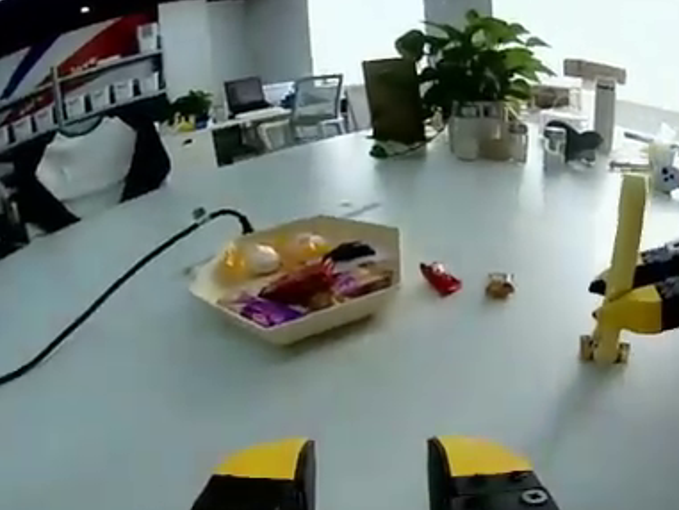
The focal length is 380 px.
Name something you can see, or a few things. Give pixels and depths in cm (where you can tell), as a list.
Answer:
- black cable (68, 329)
- candy (585, 348): 23.3 cm
- table (114, 421): 23.1 cm
- beige tray (368, 230): 41.9 cm
- potted plant (467, 65): 73.8 cm

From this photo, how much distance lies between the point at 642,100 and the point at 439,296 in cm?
226.2

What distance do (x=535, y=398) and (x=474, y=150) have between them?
67.8 centimetres

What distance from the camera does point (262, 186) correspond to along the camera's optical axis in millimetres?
760

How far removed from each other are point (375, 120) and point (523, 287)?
31.98 inches

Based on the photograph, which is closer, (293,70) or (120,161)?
(120,161)

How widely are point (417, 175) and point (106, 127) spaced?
0.88 meters

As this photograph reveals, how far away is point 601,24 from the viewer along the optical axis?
153.0 centimetres

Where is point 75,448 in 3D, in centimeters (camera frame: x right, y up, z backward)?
(-20.6, -14.1, -20.4)

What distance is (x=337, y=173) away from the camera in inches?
30.55

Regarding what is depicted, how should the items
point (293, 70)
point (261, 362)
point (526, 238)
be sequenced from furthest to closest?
point (293, 70), point (526, 238), point (261, 362)

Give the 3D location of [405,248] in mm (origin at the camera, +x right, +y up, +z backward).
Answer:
(76, 7, -429)

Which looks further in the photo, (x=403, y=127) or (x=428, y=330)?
(x=403, y=127)

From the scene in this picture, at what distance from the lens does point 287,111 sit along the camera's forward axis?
2.89 meters

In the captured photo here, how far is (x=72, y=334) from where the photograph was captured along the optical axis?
343mm

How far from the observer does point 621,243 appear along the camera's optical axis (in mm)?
181

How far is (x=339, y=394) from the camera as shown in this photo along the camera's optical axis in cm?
24.4

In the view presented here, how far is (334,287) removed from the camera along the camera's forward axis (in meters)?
0.32
